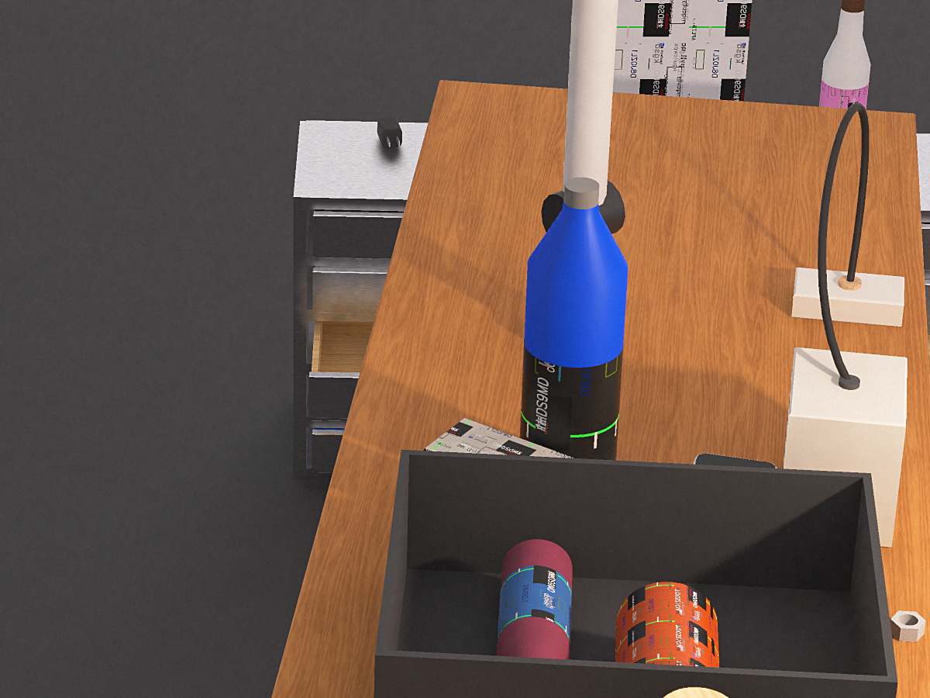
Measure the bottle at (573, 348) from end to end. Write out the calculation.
True size ≈ 25.5 cm
Edges: (568, 455), (582, 177)
Size in pixels = √((582 - 568)² + (455 - 177)²) = 278 px
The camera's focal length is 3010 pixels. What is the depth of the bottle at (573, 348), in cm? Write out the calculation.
Distance from the camera = focal length × true size / size in pixels = 3010 × 25.5 / 278 = 276.1 cm
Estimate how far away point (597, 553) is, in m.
2.60
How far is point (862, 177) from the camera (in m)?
2.99
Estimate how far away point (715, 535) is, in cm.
258.2
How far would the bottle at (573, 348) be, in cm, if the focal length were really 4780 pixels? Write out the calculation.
Distance from the camera = focal length × true size / size in pixels = 4780 × 25.5 / 278 = 438.5 cm
